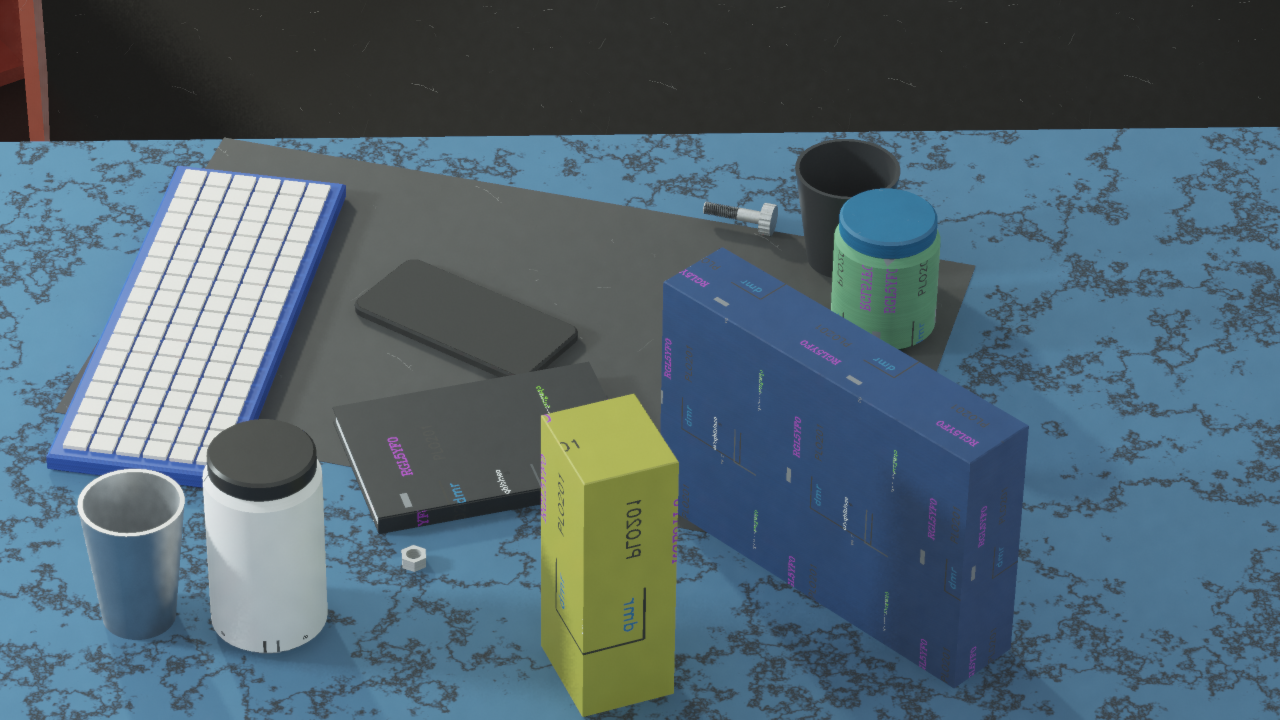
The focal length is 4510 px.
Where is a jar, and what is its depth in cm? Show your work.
Pixel: (265, 536)
Edges: (260, 419), (269, 652)
Size in the image = sqrt((269 - 260)^2 + (652 - 419)^2) = 233 px
Physical size: about 15.6 cm
Depth = focal length * physical size / size in the image = 4510 * 15.6 / 233 = 302.0 cm
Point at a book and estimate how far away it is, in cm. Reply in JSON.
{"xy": [457, 445], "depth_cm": 313.4}
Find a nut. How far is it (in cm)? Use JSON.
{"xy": [412, 562], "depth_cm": 304.3}
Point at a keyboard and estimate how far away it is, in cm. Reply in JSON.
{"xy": [198, 322], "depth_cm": 324.3}
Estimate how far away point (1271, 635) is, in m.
3.01
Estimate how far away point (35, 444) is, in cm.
315.2
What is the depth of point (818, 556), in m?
3.00
